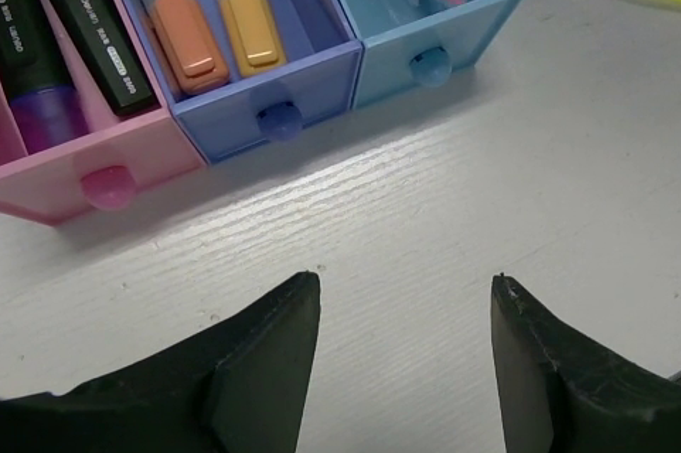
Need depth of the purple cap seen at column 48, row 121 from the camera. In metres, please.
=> 0.239
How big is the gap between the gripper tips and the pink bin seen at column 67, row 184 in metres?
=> 0.148
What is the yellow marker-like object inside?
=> The blue drawer in the middle.
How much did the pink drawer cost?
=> Can't tell from the photo.
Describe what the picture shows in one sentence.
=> Pink, blue and light blue open drawers, some holding markers and pen-like items, sit side by side on a pale surface, with two black gripper fingers in front of them.
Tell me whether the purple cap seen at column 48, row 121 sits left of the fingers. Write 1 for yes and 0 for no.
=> 1
